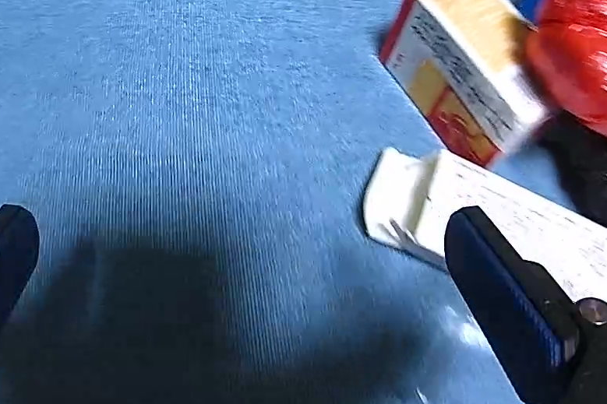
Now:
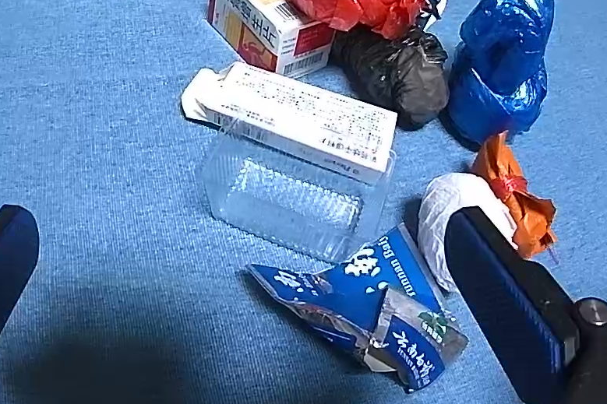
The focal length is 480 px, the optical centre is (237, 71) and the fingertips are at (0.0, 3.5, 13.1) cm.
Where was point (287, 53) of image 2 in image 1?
[515, 147]
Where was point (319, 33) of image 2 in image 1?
[553, 120]
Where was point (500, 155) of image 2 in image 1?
out of view
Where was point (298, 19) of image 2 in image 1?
[543, 104]
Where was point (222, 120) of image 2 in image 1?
[429, 256]
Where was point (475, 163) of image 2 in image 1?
out of view
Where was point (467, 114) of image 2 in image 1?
out of view
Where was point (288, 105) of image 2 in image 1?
[517, 233]
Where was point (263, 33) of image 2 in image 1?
[487, 115]
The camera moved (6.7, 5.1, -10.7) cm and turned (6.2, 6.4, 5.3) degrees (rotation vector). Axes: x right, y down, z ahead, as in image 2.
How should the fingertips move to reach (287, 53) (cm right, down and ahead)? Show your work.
Match in image 1: (515, 147)
Lens distortion: too large to triangulate
Depth ≈ 28.8 cm
Right of the camera = (x − centre x) × depth / focal length = (287 − 237) × 28.8 / 480 = 3.0 cm
Down from the camera = (y − centre y) × depth / focal length = (53 − 71) × 28.8 / 480 = -1.1 cm
From the fingertips = (right, down, depth) − fingertips = (3.0, -1.1, 28.8) − (0.0, 3.5, 13.1) = (3.0, -4.6, 15.7) cm
Between the fingers? no
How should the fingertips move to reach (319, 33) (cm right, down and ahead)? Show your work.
Match in image 1: (553, 120)
Lens distortion: too large to triangulate
Depth ≈ 29.2 cm
Right of the camera = (x − centre x) × depth / focal length = (319 − 237) × 29.2 / 480 = 5.0 cm
Down from the camera = (y − centre y) × depth / focal length = (33 − 71) × 29.2 / 480 = -2.3 cm
From the fingertips = (right, down, depth) − fingertips = (5.0, -2.3, 29.2) − (0.0, 3.5, 13.1) = (5.0, -5.8, 16.1) cm
Between the fingers? no
